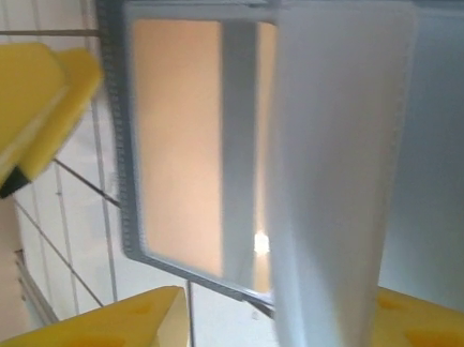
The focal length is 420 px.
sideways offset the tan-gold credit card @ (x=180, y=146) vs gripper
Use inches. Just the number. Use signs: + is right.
-1.1

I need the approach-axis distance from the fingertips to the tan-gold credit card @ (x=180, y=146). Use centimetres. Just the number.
5.8

